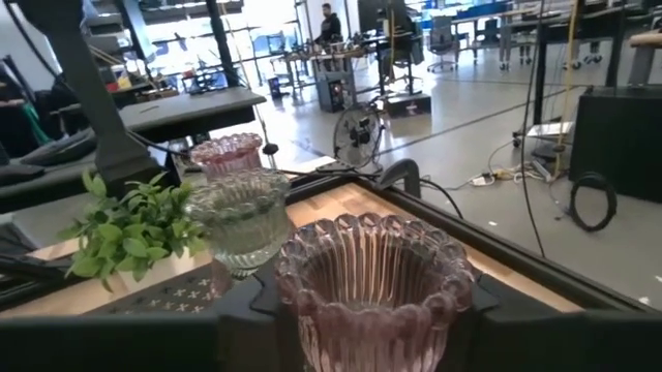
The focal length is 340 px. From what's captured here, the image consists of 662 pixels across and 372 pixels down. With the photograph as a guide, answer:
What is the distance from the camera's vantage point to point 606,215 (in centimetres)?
160.5

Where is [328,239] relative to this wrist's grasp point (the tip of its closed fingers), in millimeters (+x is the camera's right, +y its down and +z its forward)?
(-10, -4, -12)

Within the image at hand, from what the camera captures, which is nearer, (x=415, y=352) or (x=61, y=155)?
(x=415, y=352)

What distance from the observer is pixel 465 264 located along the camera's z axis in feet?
0.262

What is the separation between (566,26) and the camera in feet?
7.162

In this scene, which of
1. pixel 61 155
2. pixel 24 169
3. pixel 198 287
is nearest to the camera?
pixel 198 287

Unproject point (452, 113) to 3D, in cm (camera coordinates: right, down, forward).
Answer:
(142.7, -86.2, 384.3)

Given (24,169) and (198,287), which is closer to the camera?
(198,287)

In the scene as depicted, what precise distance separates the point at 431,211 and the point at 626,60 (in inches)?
98.20

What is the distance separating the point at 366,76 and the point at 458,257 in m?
4.904

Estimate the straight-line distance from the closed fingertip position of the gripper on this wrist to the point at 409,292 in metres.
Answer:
0.022

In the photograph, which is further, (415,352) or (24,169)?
(24,169)

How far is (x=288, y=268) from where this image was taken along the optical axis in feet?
0.250

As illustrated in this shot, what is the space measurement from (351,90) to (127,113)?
3763 millimetres

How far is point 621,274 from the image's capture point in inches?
54.37

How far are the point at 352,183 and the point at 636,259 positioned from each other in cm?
154.2

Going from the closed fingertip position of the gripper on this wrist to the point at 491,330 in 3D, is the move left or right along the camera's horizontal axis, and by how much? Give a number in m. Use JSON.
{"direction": "right", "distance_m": 0.018}

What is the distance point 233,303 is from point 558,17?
2922mm

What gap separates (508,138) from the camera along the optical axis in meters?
2.895

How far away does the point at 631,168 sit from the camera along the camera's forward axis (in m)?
1.763

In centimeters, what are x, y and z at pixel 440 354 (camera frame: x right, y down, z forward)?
(2.4, 3.6, 7.2)

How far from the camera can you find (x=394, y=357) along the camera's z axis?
2.80 inches

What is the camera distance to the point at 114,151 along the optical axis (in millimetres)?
459

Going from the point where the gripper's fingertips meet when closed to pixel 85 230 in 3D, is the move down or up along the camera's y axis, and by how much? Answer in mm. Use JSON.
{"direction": "down", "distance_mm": 28}

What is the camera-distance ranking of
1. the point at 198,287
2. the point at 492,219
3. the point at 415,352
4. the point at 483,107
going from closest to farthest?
the point at 415,352 → the point at 198,287 → the point at 492,219 → the point at 483,107

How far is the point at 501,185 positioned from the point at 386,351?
2428 mm

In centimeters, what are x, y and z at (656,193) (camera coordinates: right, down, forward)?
(168.8, 2.8, 171.3)
